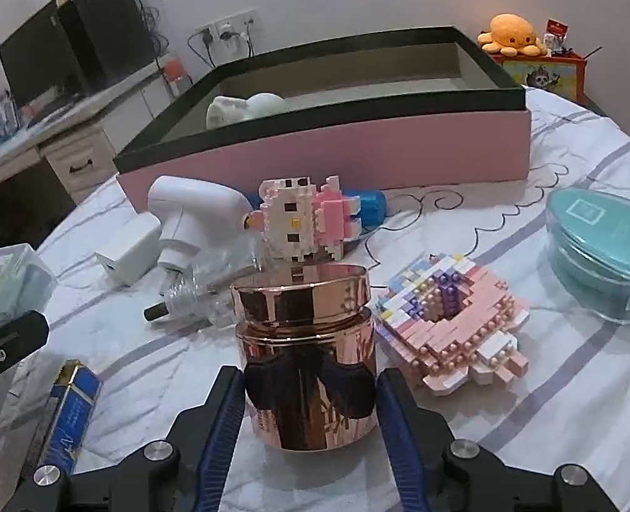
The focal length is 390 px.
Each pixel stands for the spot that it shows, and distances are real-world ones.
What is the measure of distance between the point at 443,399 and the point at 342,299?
0.059 meters

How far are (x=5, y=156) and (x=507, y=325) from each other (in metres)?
1.588

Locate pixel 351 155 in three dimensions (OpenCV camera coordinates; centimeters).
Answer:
(2.2, -6.0, 22.6)

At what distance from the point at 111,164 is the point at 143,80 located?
0.343 metres

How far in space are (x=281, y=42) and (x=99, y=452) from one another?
1393mm

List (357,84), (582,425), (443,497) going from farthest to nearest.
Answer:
(357,84), (582,425), (443,497)

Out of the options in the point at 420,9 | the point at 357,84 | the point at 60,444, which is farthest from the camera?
the point at 420,9

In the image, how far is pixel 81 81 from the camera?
105.7 centimetres

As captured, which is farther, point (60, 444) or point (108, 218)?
point (108, 218)

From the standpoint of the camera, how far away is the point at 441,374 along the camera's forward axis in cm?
12.1

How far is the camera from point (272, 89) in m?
0.422

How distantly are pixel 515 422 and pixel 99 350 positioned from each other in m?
0.206

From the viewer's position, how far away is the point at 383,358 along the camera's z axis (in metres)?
0.149

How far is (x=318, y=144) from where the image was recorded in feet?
0.736

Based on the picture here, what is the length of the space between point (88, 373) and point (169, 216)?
0.315ft

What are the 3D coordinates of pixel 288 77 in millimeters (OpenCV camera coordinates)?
(-30, -207, 413)

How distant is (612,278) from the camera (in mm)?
121

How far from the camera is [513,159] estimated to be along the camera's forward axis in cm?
20.8

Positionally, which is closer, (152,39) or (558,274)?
(558,274)

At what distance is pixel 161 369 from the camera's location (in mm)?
170

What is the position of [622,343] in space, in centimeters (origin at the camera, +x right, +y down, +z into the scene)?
(12.7, 3.3, 11.9)

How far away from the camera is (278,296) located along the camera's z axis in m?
0.103

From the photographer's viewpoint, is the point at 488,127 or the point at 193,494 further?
the point at 488,127
